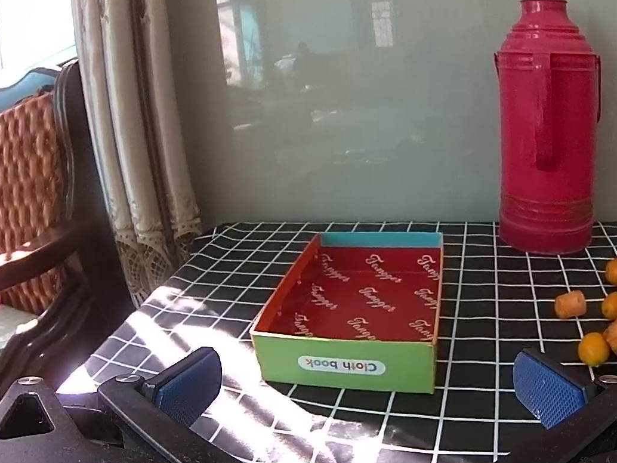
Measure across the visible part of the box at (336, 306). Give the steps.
Actual size ≈ 18.8 cm
Opposite edges: (268, 301), (438, 314)
Size in the image = √((438 - 268)² + (314 - 301)²) = 170 px
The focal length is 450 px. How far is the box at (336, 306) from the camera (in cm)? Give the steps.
Distance from the camera = focal length · actual size / size in the image = 450 · 18.8 / 170 = 49.8 cm
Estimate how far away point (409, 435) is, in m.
0.334
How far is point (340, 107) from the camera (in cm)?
73.8
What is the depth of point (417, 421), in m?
0.348
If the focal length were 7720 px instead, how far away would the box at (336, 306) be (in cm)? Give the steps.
Distance from the camera = focal length · actual size / size in the image = 7720 · 18.8 / 170 = 853.7 cm
